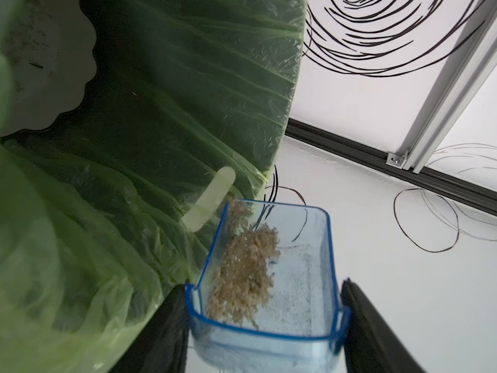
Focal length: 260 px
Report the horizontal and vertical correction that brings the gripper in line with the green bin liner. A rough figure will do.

Left by 6 cm / up by 4 cm.

